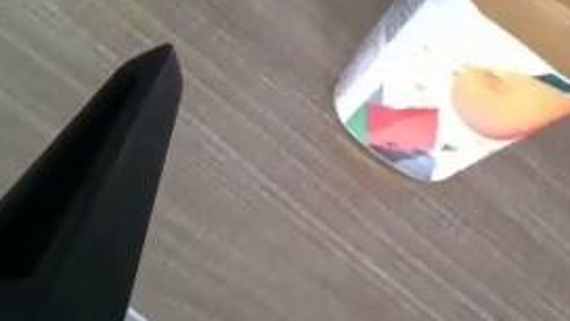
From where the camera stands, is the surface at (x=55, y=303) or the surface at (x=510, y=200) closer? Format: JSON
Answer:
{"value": "surface at (x=55, y=303)"}
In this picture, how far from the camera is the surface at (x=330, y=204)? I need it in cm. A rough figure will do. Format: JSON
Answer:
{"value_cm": 28}
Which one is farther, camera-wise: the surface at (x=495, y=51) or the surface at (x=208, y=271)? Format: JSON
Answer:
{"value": "surface at (x=208, y=271)"}
